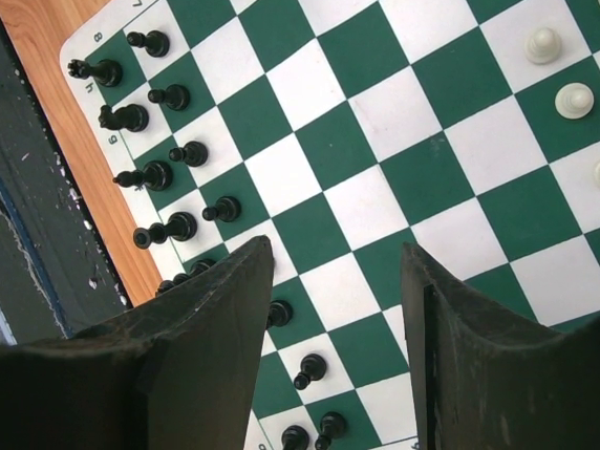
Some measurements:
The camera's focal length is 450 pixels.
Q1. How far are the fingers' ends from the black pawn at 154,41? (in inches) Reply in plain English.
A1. Approximately 7.7 inches.

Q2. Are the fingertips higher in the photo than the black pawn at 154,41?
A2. Nope.

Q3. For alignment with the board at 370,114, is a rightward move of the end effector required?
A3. Yep.

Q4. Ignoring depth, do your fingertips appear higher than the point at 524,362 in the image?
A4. Yep.

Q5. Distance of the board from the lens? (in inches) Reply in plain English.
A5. About 9.3 inches from the camera.

